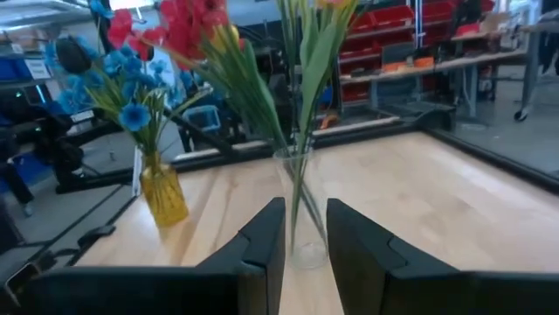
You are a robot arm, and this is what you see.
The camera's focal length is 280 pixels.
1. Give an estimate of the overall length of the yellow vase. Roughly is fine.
11 cm
